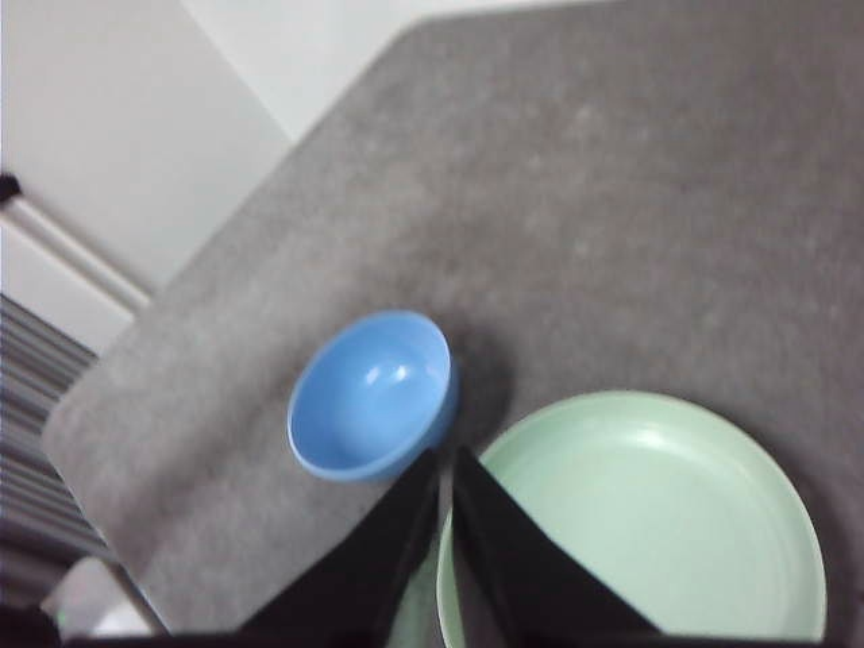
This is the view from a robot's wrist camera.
> I need the bowl at column 375, row 394 at the plate at column 645, row 485. Do I move it left or right in the picture?
right
> Looking at this image, if the gripper moves 0.7 meters forward, will the fingertips travel beyond the bowl at column 375, row 394?
yes
> With this view, which vertical direction should the gripper go to line up with the plate at column 645, row 485?
down
